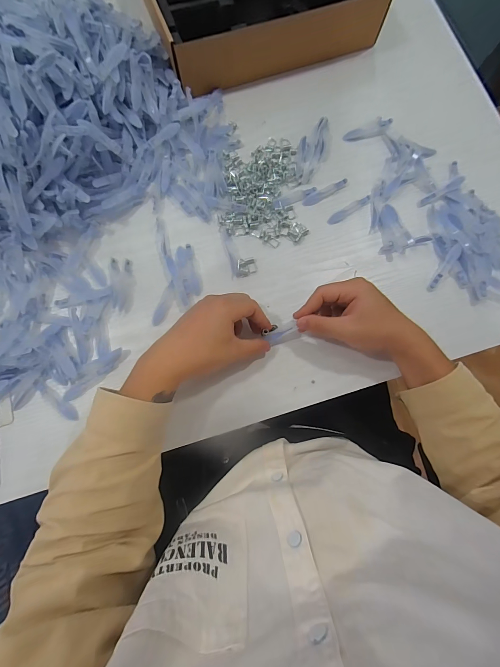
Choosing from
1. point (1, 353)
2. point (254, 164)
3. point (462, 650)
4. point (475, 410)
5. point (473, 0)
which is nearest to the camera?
point (462, 650)

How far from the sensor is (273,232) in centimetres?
45.2

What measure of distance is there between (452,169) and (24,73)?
59.9 centimetres

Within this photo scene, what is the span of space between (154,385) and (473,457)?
37.0 centimetres

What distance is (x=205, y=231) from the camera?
1.491 ft

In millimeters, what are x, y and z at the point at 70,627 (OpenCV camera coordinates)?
(-144, 237, 243)

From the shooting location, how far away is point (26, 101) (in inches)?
14.66

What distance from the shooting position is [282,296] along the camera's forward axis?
438 mm

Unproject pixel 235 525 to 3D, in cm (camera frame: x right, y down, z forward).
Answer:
(-1.7, 22.9, 36.0)

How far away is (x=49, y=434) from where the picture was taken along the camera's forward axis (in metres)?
0.392

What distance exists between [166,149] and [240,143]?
117mm

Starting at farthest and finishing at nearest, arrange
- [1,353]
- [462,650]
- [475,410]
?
[1,353]
[475,410]
[462,650]

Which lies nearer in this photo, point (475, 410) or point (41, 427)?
point (475, 410)

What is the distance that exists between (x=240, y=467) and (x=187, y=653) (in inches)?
7.49

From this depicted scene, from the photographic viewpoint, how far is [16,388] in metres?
0.395

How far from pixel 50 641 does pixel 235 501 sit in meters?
0.202

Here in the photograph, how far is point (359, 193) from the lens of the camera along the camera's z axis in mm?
465

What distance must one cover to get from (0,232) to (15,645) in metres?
0.455

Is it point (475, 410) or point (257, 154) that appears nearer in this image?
point (475, 410)

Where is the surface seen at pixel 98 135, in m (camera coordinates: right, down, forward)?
(-0.203, -0.266, 0.405)

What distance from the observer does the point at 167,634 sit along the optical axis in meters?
0.239

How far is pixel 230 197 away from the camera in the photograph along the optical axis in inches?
17.88

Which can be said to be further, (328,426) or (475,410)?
(328,426)
